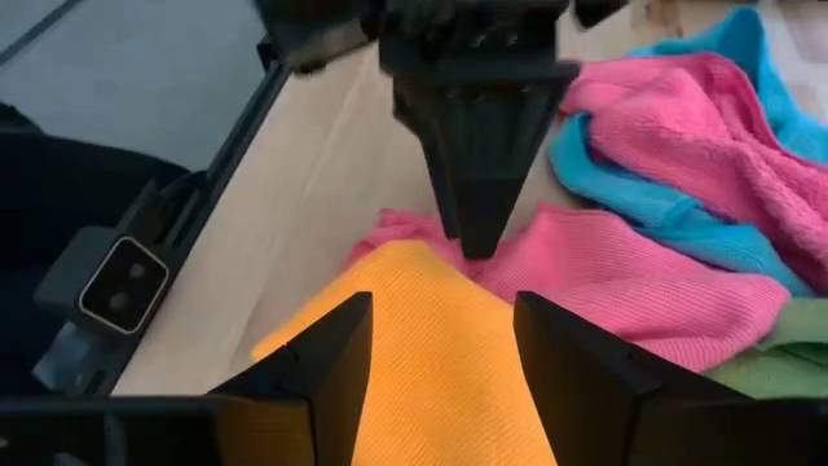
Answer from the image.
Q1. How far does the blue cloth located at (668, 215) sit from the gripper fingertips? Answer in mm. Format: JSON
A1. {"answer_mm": 180}

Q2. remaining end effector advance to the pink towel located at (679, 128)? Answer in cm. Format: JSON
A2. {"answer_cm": 16.2}

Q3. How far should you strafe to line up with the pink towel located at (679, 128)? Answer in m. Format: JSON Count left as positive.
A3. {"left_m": -0.152}

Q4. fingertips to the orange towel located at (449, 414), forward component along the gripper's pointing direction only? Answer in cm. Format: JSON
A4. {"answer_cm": 4.4}

